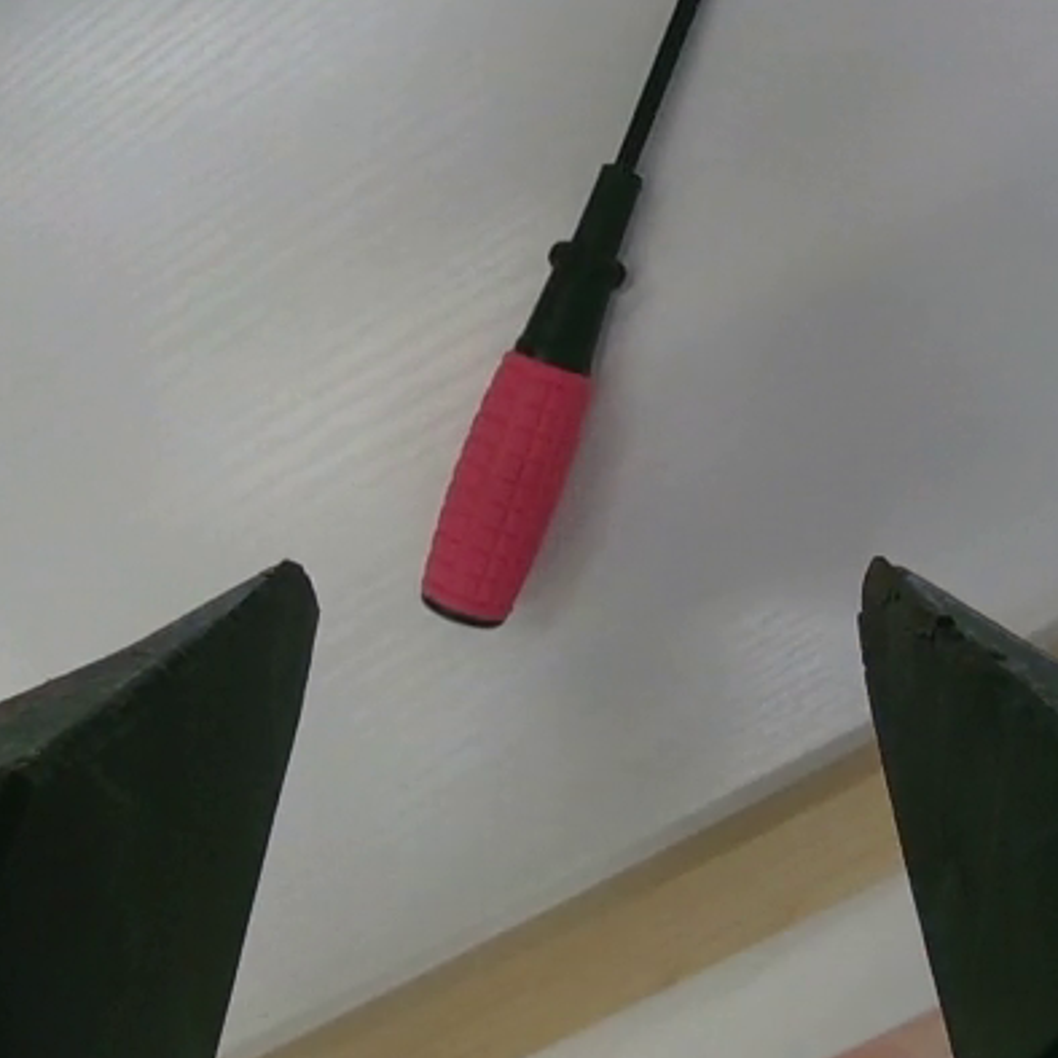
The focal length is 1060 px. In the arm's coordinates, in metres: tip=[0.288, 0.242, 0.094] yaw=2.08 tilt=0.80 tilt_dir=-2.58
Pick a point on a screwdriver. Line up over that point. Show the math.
Screwdriver: pixel (519, 449)
Going straight down, the gripper lands at: (607, 517)
Offset right in the image ≈ -0.017 m
Offset up in the image ≈ 0.015 m
Image right, in the arm's axes = (cos(yaw), sin(yaw)) = (cos(2.08), sin(2.08)) = (-0.487, 0.873)
Image up, in the arm's axes = (-sin(yaw), cos(yaw)) = (-0.873, -0.487)
Move = offset right * image right + offset up * image up = -0.017 * (-0.487, 0.873) + 0.015 * (-0.873, -0.487) = (-0.005, -0.022) m
Target = tip + move = (0.288, 0.242) + (-0.005, -0.022) = (0.283, 0.220) m
Distance to move = sqrt((-0.005)^2 + (-0.022)^2) = 0.023 m
Already lined up (within 0.02 m)? 0.023 >= 0.02, so no
